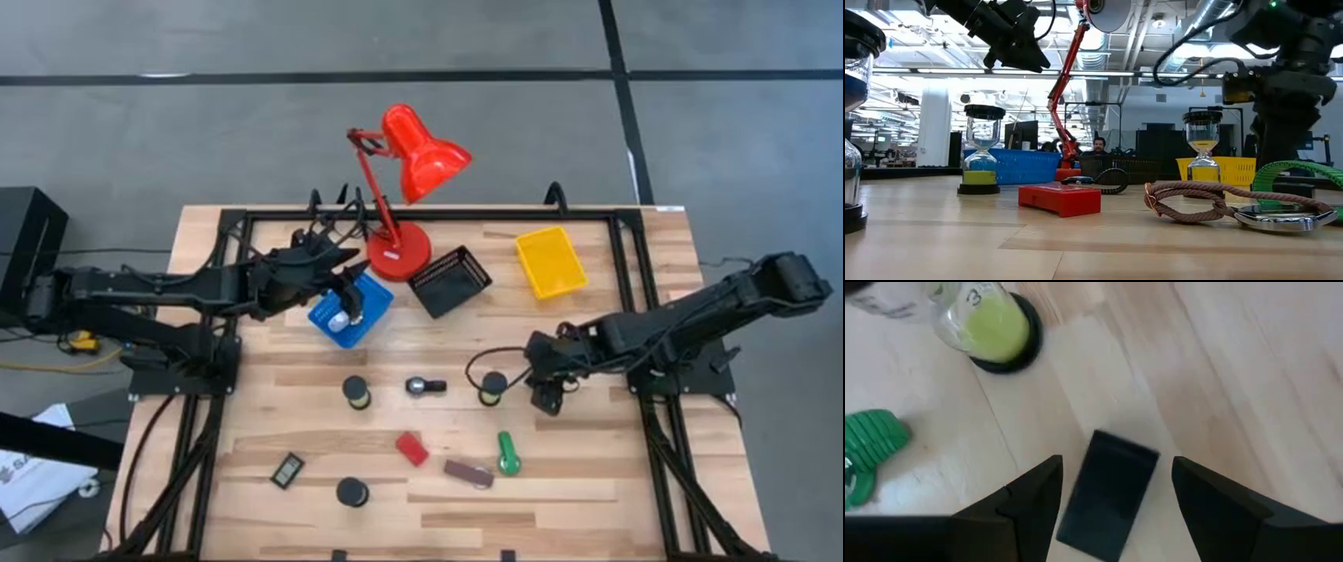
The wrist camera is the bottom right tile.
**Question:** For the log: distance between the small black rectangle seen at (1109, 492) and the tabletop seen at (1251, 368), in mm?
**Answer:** roughly 98 mm

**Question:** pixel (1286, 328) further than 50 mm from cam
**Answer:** yes

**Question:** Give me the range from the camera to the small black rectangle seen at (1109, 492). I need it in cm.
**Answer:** roughly 13.2 cm

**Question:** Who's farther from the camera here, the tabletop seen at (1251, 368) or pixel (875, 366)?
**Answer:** pixel (875, 366)

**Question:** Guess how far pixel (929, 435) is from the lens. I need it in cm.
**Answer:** roughly 15.4 cm

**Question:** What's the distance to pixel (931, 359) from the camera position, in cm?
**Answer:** roughly 15.4 cm

